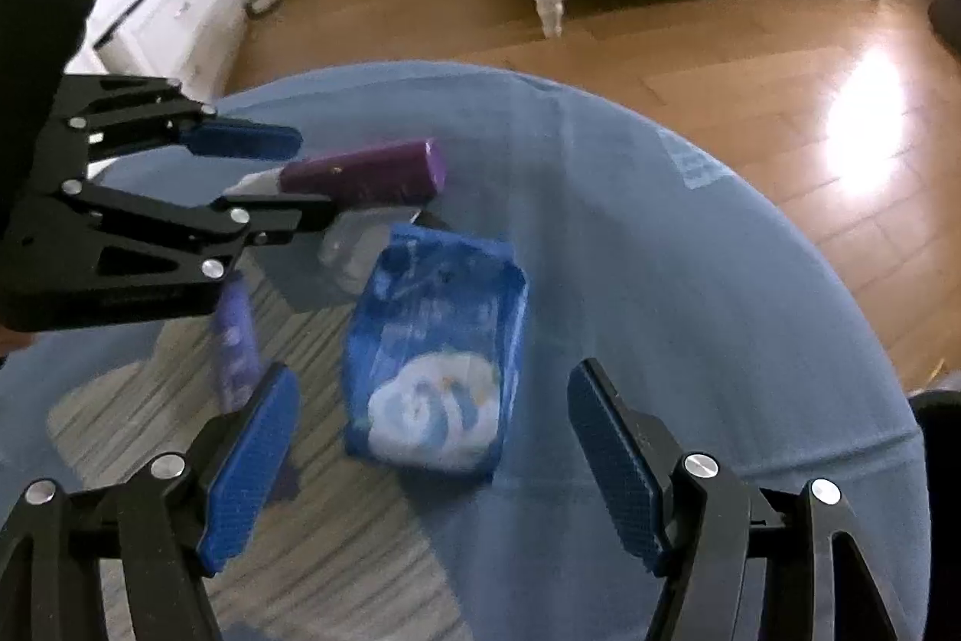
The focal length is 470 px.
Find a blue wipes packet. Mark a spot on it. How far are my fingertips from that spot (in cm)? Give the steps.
Where the fingertips would meet: at (434, 385), depth ≈ 12.9 cm
Blue wipes packet: at (439, 317), depth ≈ 13.7 cm
Ahead = object depth - fingertip depth = 13.7 - 12.9 = 0.8 cm
Right of the fingertips ≈ 0.2 cm
Down from the fingertips ≈ -1.8 cm
Total distance = sqrt(ahead^2 + right^2 + down^2) = sqrt(0.8^2 + 0.2^2 + (-1.8)^2) = 2.0 cm
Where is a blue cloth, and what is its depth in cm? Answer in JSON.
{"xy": [720, 324], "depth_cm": 12.7}
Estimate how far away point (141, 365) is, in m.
0.180
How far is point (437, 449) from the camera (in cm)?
12.1
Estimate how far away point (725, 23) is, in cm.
118.3
